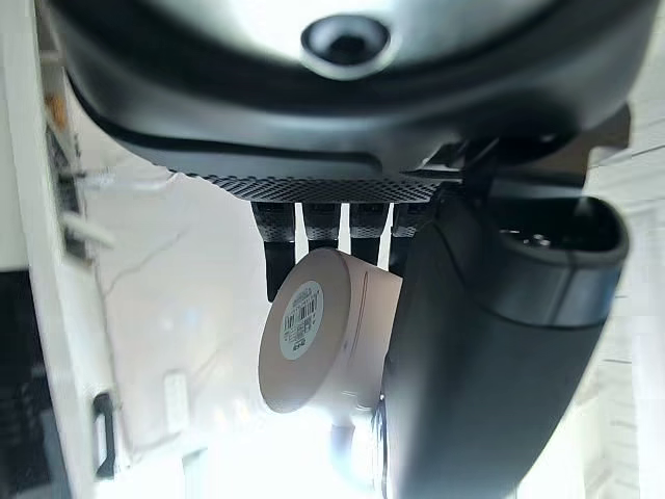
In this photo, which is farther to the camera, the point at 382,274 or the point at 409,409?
the point at 382,274

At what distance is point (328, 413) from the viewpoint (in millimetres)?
93

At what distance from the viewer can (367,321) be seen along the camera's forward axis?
0.310 feet

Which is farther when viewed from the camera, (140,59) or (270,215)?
(270,215)

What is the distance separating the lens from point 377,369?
0.093 meters

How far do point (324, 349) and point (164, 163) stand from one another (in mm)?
65

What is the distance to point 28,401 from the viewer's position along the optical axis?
603mm

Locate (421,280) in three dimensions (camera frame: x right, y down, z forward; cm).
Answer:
(1.5, 0.3, 6.4)

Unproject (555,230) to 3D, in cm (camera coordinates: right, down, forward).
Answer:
(3.5, -0.6, 5.3)

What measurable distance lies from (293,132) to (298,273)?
0.262 feet

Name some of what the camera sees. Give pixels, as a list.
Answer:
- small round sticker (302, 319)

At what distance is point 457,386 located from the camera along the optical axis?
58 millimetres

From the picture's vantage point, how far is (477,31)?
0.135 feet

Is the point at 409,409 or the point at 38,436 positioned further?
the point at 38,436

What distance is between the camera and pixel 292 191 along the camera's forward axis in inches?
3.67

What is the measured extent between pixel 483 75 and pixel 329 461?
4.12 inches

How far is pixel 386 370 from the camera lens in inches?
3.22
